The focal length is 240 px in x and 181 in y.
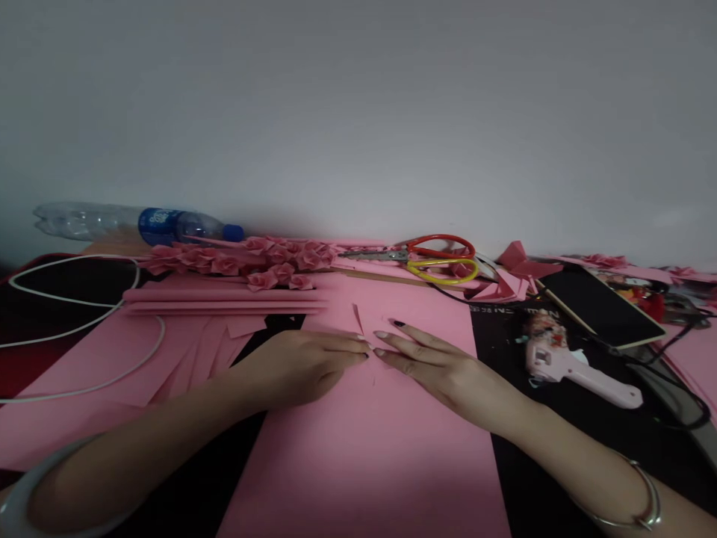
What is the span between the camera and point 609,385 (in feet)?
0.81

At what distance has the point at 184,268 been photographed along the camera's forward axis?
0.988ft

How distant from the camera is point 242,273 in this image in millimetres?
308

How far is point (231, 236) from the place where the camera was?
33.4 cm

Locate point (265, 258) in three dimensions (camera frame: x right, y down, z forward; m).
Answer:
(-0.126, -0.019, 0.323)

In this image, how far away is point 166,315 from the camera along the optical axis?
0.890 ft

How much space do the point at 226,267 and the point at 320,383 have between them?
0.21m

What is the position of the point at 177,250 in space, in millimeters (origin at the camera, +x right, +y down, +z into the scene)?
(-221, -30, 296)

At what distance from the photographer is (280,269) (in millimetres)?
306

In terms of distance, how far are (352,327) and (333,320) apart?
0.086 feet

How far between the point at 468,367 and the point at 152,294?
35.6 cm

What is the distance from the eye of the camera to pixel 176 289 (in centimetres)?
30.0

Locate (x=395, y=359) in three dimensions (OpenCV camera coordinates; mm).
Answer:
(39, 128, 247)

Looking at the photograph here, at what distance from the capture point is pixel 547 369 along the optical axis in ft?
0.83

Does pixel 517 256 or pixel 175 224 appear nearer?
pixel 175 224

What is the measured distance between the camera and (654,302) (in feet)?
1.08

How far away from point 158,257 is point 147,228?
0.189 ft

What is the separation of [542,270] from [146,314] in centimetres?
51.8

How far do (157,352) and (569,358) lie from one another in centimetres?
44.7
